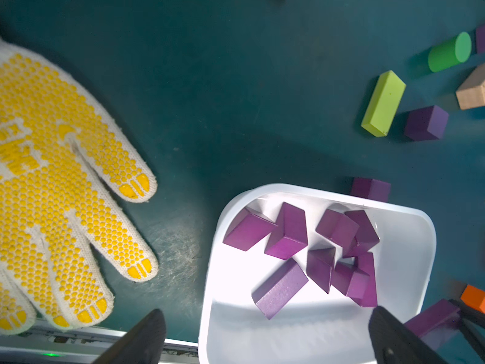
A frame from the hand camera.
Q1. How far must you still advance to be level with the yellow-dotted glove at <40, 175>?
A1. 7.6 centimeters

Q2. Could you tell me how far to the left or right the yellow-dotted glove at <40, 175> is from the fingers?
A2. left by 16.2 centimeters

